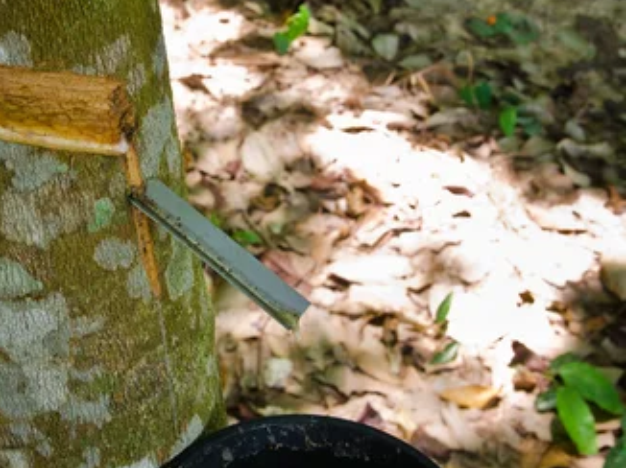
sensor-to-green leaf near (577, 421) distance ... 107 centimetres
